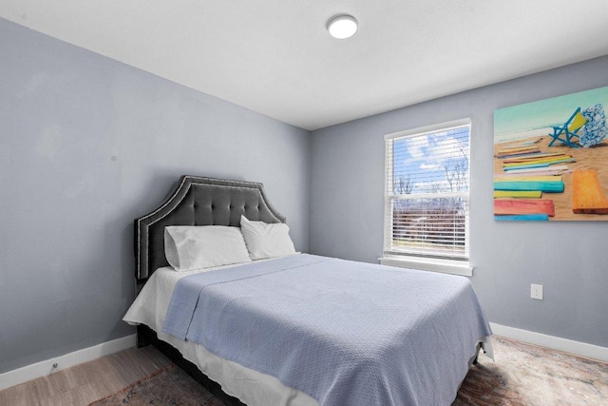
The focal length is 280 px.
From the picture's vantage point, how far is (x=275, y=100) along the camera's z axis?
318cm

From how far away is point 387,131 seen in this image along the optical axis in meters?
3.49

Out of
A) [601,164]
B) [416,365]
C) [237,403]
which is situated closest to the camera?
[416,365]

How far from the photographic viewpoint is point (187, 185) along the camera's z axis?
2678mm

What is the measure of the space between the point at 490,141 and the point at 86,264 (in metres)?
3.70

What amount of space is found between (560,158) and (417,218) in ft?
4.48

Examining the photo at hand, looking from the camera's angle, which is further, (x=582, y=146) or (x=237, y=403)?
(x=582, y=146)

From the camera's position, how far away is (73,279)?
2141 millimetres

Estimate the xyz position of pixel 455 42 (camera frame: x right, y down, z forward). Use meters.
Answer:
(1.11, -1.18, 2.08)

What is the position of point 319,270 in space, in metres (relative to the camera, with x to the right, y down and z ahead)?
(0.13, 0.56, 2.35)

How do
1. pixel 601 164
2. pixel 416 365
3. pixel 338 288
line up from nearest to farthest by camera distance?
pixel 416 365 < pixel 338 288 < pixel 601 164

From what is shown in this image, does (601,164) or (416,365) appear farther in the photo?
(601,164)

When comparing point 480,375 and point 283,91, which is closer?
point 480,375

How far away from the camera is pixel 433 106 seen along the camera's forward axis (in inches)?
123

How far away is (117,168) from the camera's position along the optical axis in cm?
238

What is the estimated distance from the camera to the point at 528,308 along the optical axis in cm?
252

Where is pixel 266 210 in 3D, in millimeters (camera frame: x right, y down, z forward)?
(-451, 91, 3398)

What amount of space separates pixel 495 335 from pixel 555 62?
8.04 feet

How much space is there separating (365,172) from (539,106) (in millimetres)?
1798

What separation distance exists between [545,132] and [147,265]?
3576mm

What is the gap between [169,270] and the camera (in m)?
2.30

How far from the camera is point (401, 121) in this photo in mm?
3373

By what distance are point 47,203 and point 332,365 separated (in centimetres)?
226
